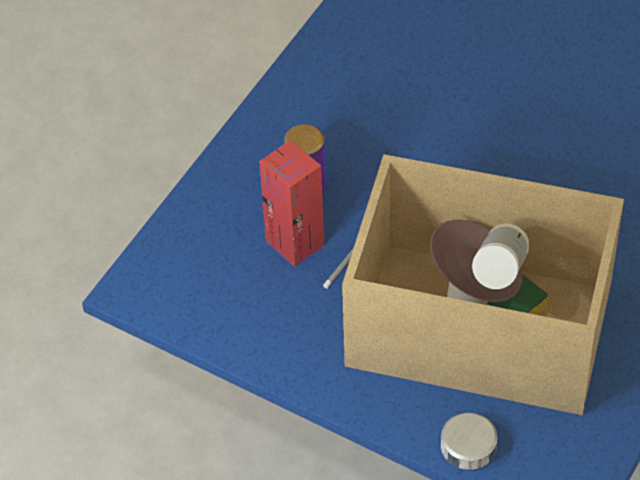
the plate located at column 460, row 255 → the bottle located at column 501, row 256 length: 0.5 feet
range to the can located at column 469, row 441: 9.8 feet
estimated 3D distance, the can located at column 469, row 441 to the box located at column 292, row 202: 1.5 feet
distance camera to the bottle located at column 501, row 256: 9.7 feet
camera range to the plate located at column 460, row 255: 10.2 feet
